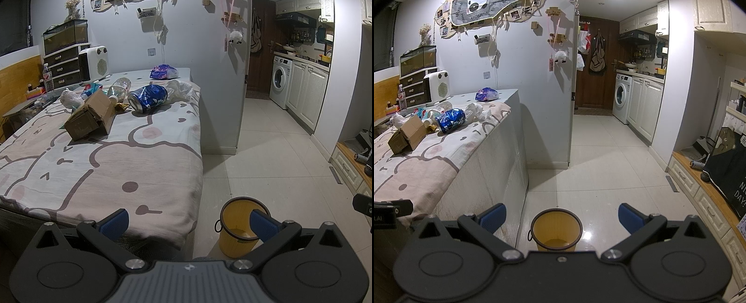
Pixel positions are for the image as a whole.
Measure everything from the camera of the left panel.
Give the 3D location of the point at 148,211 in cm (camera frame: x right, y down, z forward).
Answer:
(-4.6, 7.2, 21.4)

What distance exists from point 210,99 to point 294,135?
49.97 inches

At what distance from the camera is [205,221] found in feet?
3.427

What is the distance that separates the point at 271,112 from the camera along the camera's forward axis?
246.5 centimetres

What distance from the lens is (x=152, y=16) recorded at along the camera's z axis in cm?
98.9

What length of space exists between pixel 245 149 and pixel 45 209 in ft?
5.447

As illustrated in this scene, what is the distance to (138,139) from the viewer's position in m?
0.366

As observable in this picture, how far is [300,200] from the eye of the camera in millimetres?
1127

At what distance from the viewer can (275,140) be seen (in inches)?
71.47

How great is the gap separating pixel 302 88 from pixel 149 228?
2567 millimetres

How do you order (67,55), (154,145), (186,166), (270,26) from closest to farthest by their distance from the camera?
(186,166) → (154,145) → (67,55) → (270,26)

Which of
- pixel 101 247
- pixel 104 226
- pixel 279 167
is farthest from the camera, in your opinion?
pixel 279 167

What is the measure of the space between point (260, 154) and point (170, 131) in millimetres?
1415

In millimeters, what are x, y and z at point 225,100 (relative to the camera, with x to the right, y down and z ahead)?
(295, -393, 1335)

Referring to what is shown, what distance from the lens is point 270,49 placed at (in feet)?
8.962

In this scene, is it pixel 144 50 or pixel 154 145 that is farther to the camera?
pixel 144 50

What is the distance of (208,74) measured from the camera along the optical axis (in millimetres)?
1231

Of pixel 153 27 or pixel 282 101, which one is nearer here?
pixel 153 27

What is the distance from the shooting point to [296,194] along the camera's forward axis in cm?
118.1

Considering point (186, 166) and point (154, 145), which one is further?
point (154, 145)

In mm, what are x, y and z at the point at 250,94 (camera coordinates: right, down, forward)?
(1184, -1067, 3115)

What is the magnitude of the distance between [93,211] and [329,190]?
65.25 inches

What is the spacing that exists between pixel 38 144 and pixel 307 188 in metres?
1.659
